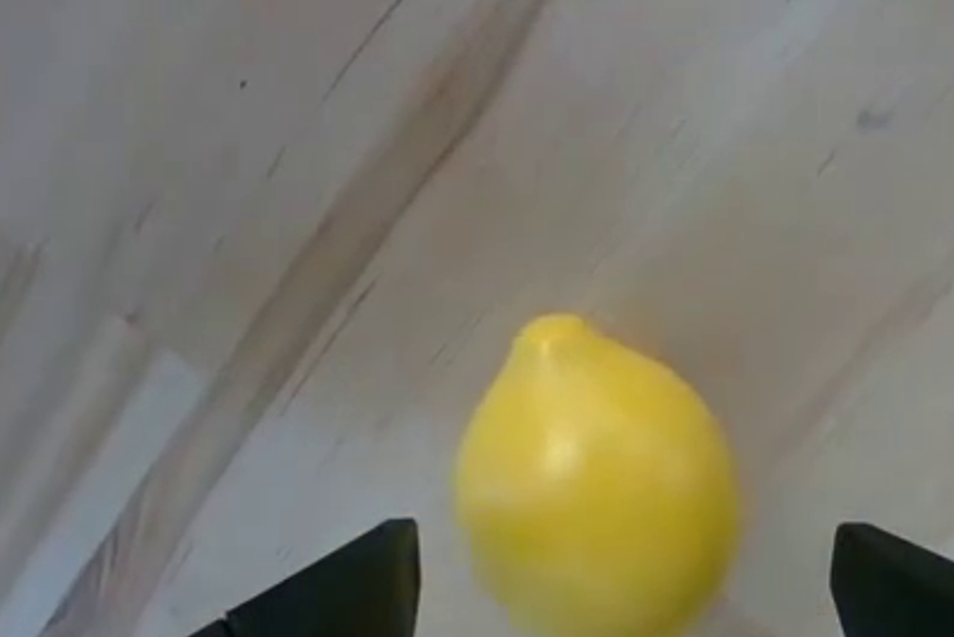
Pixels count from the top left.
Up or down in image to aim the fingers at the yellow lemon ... Up
